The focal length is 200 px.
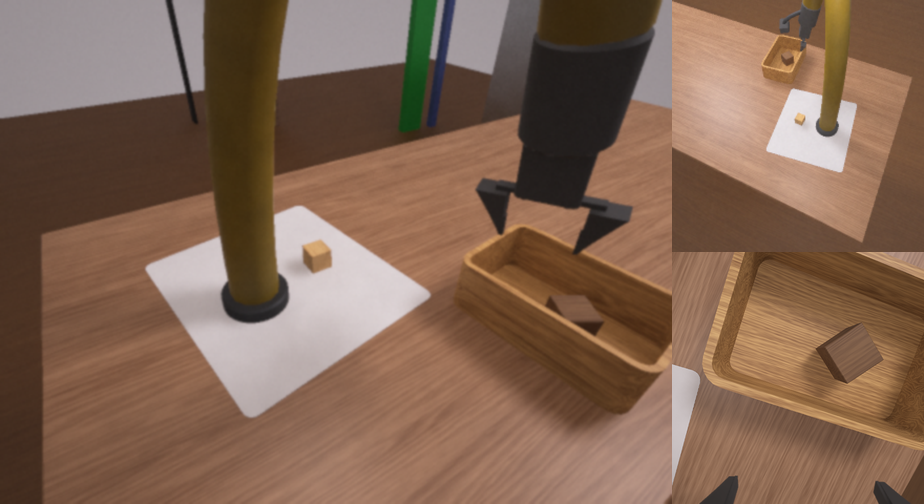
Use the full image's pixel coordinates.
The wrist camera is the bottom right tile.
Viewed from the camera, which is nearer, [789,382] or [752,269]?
[752,269]

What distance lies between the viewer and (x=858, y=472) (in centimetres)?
26.7

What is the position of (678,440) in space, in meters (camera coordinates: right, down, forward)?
(-0.144, 0.075, 0.234)

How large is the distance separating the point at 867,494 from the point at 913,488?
1.312 meters

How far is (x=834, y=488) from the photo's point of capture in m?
0.266

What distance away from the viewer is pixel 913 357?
0.255m

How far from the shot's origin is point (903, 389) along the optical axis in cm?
25.3

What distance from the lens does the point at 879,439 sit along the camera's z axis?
0.872 feet

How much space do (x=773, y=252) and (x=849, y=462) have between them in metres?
0.260

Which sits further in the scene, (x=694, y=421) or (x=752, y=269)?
(x=694, y=421)

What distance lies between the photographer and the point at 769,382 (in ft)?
0.775

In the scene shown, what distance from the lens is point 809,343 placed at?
23.8 cm

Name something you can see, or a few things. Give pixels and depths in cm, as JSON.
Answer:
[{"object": "bin", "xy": [817, 307], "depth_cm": 23.4}, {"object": "cube", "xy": [849, 353], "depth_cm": 20.1}]

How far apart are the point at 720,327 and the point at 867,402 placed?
7.44 inches

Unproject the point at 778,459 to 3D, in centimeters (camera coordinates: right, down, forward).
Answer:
(-2.4, 10.1, 25.2)

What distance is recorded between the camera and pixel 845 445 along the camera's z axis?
0.261 metres
